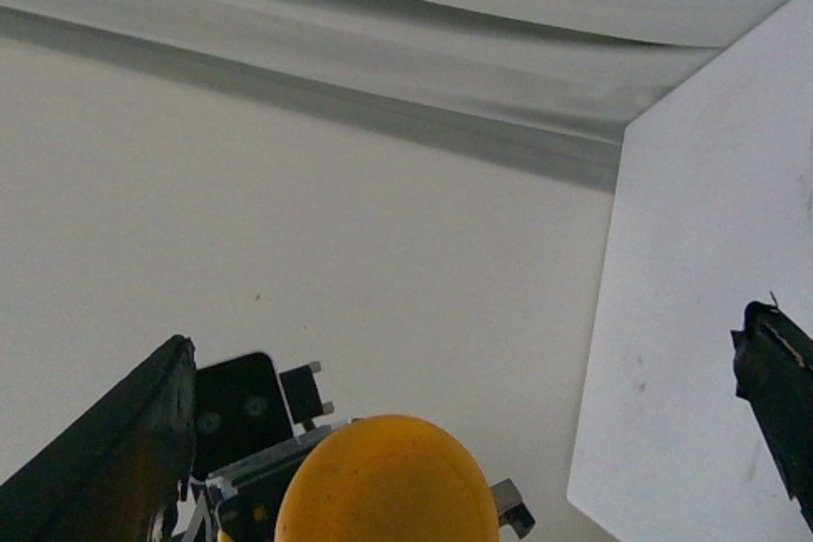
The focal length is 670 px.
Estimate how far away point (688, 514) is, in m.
0.539
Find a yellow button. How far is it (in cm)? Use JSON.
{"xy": [390, 499], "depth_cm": 10.4}
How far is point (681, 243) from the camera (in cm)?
65.8
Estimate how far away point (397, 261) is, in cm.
84.3
